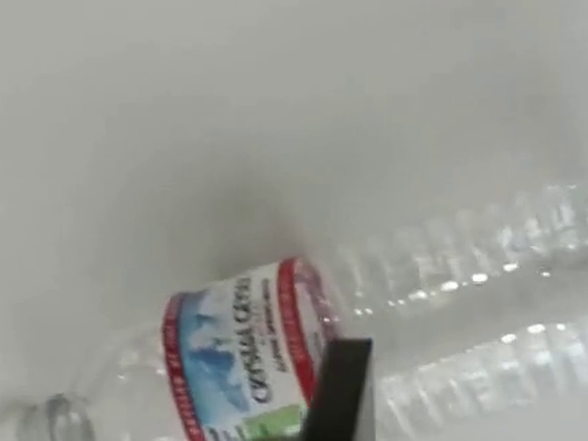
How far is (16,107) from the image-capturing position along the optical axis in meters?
0.344

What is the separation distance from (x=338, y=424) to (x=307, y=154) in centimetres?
20.7

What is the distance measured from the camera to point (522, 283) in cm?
31.3

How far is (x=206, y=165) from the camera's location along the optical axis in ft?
1.101

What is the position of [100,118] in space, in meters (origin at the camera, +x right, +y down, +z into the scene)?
(-0.061, -0.033, 0.339)

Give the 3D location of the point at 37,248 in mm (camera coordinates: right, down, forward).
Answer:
(-84, 10, 349)

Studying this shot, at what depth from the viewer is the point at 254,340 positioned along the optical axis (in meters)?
0.259

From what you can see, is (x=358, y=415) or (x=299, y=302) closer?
(x=358, y=415)

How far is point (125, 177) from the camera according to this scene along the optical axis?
0.341m

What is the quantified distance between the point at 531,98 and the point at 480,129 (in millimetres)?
19

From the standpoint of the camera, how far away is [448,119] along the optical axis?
32.0cm

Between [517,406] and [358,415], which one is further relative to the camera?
[517,406]

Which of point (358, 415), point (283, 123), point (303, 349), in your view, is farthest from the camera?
point (283, 123)

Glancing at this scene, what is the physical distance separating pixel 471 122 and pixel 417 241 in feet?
0.141

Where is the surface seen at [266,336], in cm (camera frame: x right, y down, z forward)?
(-0.6, 3.0, 25.9)

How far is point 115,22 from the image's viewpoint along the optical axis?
0.334m

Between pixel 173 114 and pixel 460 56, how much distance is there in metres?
0.095

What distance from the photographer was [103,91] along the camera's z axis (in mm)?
338

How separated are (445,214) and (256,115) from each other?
69 mm

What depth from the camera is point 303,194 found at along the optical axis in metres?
0.331

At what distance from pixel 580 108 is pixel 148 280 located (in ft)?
0.507

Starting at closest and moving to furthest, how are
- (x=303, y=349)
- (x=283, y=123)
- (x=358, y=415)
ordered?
1. (x=358, y=415)
2. (x=303, y=349)
3. (x=283, y=123)
